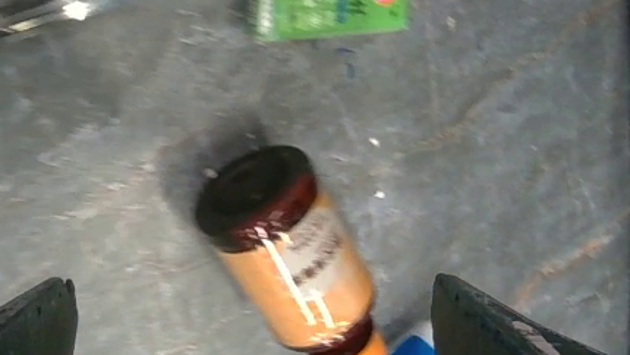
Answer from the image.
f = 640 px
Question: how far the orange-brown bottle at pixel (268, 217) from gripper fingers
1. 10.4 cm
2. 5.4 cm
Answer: 2

